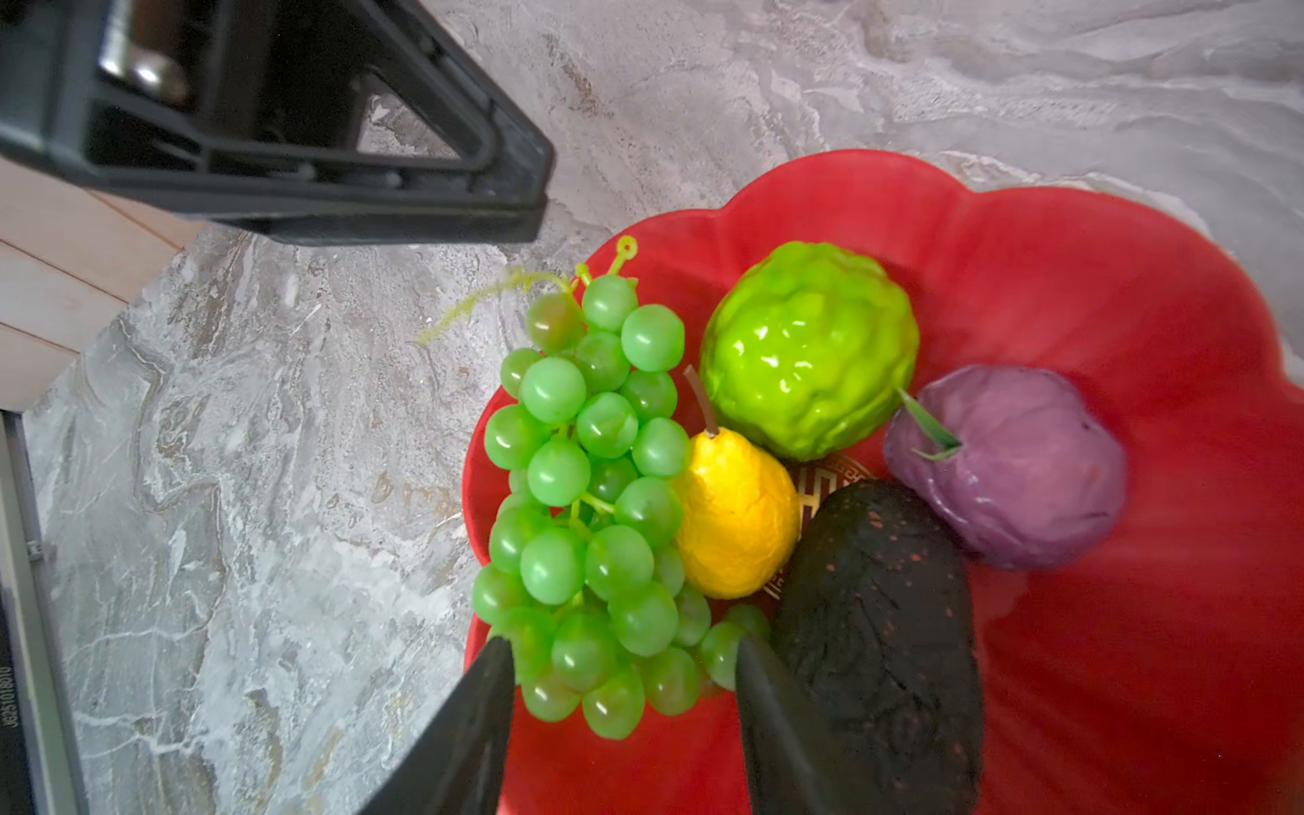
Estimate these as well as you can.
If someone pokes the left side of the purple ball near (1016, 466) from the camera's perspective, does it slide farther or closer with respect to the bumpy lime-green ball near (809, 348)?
Farther.
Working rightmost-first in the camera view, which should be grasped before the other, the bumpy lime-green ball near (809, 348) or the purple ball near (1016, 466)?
The purple ball.
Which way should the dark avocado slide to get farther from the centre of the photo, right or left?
Right.
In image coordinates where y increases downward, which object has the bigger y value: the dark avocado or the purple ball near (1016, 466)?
The dark avocado.
